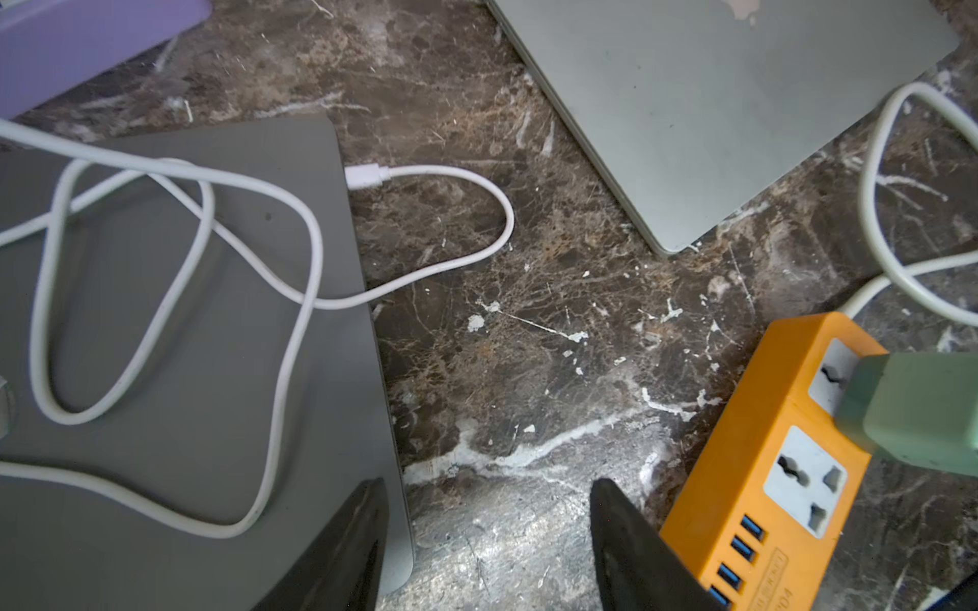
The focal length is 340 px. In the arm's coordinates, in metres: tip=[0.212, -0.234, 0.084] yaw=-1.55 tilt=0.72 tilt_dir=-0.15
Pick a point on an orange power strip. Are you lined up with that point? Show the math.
Orange power strip: pixel (751, 475)
Where the gripper would land if lowered straight down: (462, 452)
Gap right in the picture ≈ 0.126 m
Gap up in the picture ≈ -0.007 m
Picture right, in the arm's axes = (cos(yaw), sin(yaw)) = (cos(-1.55), sin(-1.55)) = (0.021, -1.000)
Picture up, in the arm's axes = (-sin(yaw), cos(yaw)) = (1.000, 0.021)
Move = gap right × picture right + gap up × picture up = 0.126 × (0.021, -1.000) + (-0.007) × (1.000, 0.021) = (-0.004, -0.126) m
Goal = tip + move = (0.212, -0.234) + (-0.004, -0.126) = (0.208, -0.360) m
Distance to move = √((-0.004)² + (-0.126)²) = 0.126 m
Lined up (within 0.02 m)? 0.126 ≥ 0.02, so no
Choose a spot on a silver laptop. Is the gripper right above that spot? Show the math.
Silver laptop: pixel (714, 107)
Where the gripper would land if lowered straight down: (462, 452)
Gap right in the picture ≈ 0.148 m
Gap up in the picture ≈ 0.185 m
Picture right, in the arm's axes = (cos(yaw), sin(yaw)) = (cos(-1.55), sin(-1.55)) = (0.021, -1.000)
Picture up, in the arm's axes = (-sin(yaw), cos(yaw)) = (1.000, 0.021)
Move = gap right × picture right + gap up × picture up = 0.148 × (0.021, -1.000) + 0.185 × (1.000, 0.021) = (0.188, -0.144) m
Goal = tip + move = (0.212, -0.234) + (0.188, -0.144) = (0.400, -0.378) m
Distance to move = √(0.188² + (-0.144)²) = 0.237 m
Lined up (within 0.02 m)? 0.237 ≥ 0.02, so no
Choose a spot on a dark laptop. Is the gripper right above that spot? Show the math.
Dark laptop: pixel (186, 344)
Where the gripper would land if lowered straight down: (462, 452)
Gap right in the picture ≈ -0.122 m
Gap up in the picture ≈ 0.046 m
Picture right, in the arm's axes = (cos(yaw), sin(yaw)) = (cos(-1.55), sin(-1.55)) = (0.021, -1.000)
Picture up, in the arm's axes = (-sin(yaw), cos(yaw)) = (1.000, 0.021)
Move = gap right × picture right + gap up × picture up = -0.122 × (0.021, -1.000) + 0.046 × (1.000, 0.021) = (0.043, 0.123) m
Goal = tip + move = (0.212, -0.234) + (0.043, 0.123) = (0.255, -0.111) m
Distance to move = √(0.043² + 0.123²) = 0.130 m
Lined up (within 0.02 m)? 0.130 ≥ 0.02, so no
